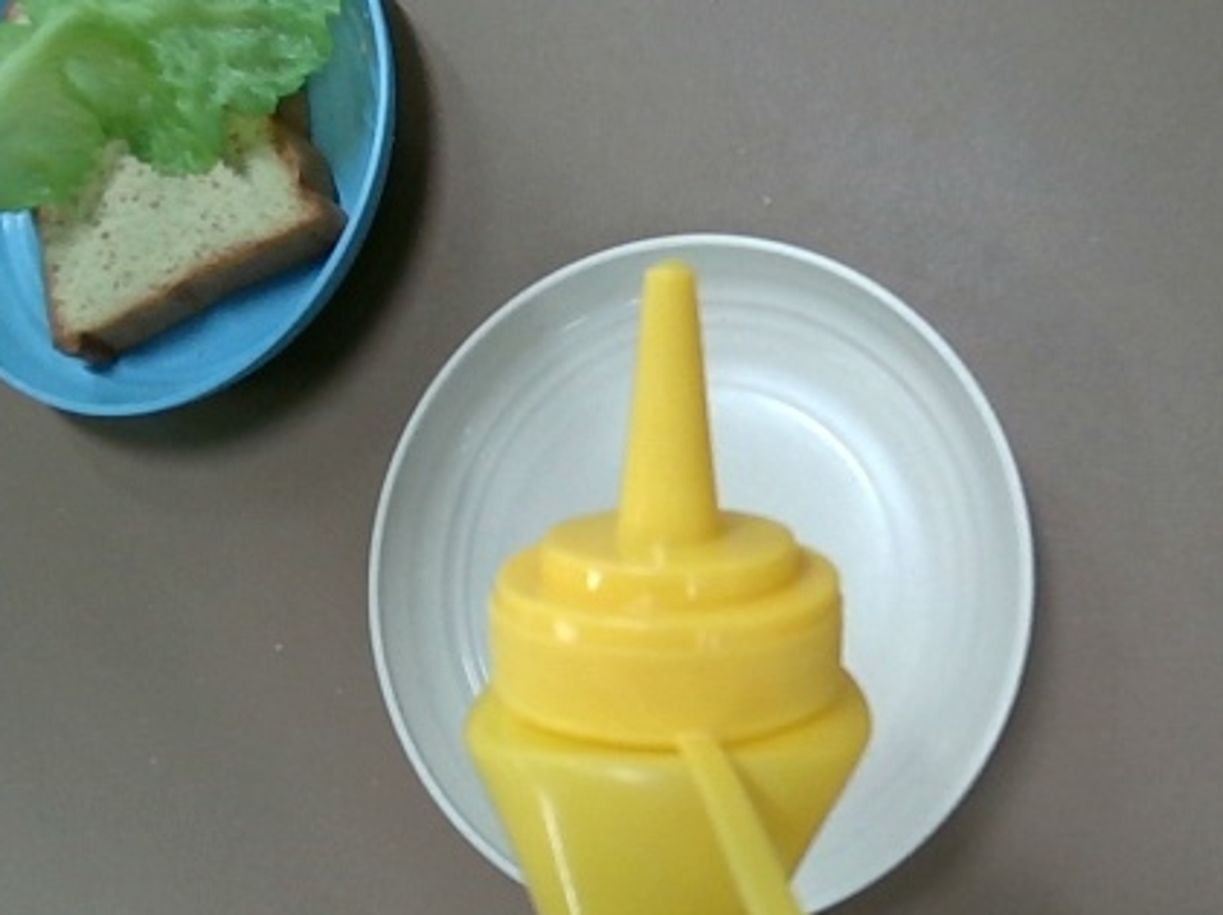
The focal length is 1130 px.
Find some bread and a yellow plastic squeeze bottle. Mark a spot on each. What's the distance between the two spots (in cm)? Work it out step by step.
Bread: pixel (149, 248), depth ≈ 37.9 cm
Yellow plastic squeeze bottle: pixel (672, 614), depth ≈ 11.2 cm
Gap in the image plane ≈ 22.8 cm
Depth gap = 37.9 - 11.2 = 26.7 cm
Straight-line distance = √(gap in the image plane² + depth gap²) = √(22.8² + 26.7²) = 35.1 cm
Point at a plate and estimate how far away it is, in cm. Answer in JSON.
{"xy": [858, 437], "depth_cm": 32.4}
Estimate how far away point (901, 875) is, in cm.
32.1
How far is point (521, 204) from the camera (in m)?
0.37
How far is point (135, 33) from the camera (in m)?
0.36
